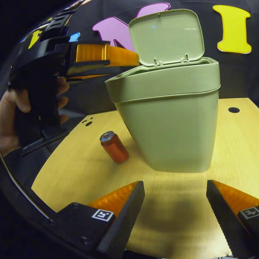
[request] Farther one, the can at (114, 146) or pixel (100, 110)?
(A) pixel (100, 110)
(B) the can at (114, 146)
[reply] (A) pixel (100, 110)
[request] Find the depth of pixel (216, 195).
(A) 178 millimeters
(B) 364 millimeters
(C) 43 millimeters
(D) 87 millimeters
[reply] (D) 87 millimeters
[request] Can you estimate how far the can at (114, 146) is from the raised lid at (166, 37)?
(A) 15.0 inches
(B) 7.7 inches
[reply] (A) 15.0 inches
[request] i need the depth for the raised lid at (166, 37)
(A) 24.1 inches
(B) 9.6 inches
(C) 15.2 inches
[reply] (B) 9.6 inches
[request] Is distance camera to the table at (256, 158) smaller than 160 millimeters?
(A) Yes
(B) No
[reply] (B) No
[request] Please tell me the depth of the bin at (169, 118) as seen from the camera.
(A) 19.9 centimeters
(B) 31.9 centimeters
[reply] (A) 19.9 centimeters
